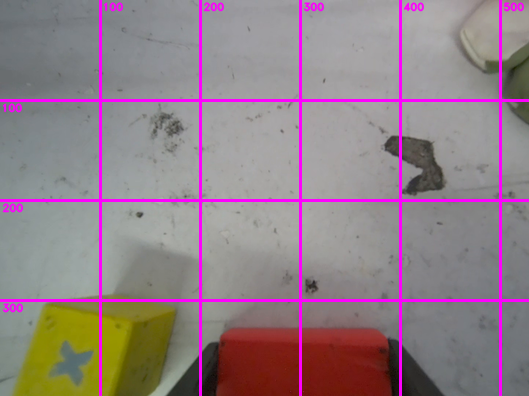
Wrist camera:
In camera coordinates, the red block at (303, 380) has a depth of 0.082 m.
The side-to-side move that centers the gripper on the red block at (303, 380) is 0.002 m right.
